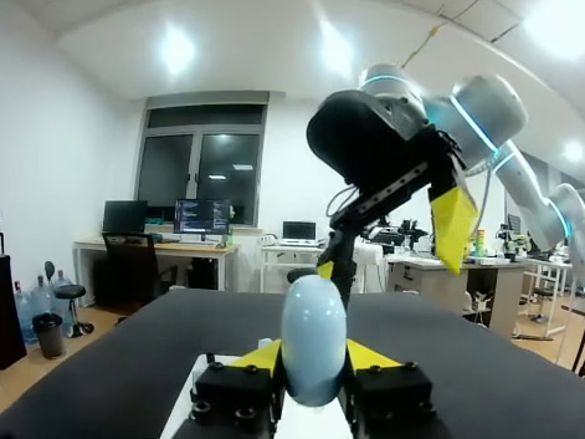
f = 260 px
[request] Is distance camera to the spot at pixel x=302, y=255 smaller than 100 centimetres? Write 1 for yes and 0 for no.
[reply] 0
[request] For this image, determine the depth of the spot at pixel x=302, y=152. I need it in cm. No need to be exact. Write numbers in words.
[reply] two hundred eighty-one centimetres
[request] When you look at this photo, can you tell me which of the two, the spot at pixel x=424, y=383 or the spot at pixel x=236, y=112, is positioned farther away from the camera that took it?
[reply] the spot at pixel x=236, y=112
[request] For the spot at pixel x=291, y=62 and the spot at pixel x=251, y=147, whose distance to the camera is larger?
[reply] the spot at pixel x=251, y=147
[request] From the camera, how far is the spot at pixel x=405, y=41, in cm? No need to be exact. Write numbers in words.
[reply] one hundred sixty-five centimetres
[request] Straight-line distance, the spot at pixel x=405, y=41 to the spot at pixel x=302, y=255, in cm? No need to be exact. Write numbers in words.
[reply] two hundred seven centimetres
